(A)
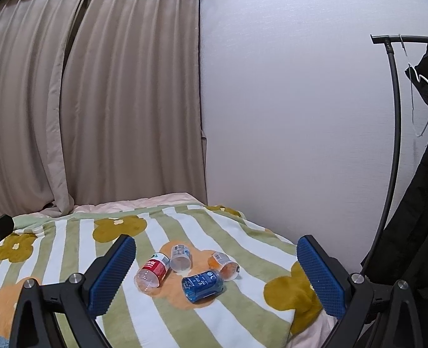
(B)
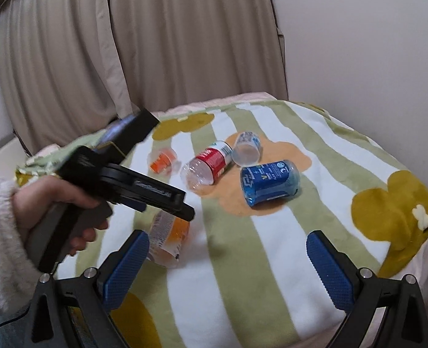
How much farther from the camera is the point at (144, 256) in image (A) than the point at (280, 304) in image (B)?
36.9 cm

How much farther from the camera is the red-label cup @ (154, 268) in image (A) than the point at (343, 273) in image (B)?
36.8 cm

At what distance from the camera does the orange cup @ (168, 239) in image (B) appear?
About 22.3 cm

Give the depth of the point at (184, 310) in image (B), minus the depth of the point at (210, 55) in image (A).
-89.7 cm

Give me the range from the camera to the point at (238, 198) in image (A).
About 106.5 cm

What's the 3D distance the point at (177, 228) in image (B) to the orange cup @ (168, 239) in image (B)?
About 2.3 cm

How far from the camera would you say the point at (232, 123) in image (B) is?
About 56.6 cm

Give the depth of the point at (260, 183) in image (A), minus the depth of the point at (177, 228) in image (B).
65.6 cm

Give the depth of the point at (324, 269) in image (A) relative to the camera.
About 7.5 cm

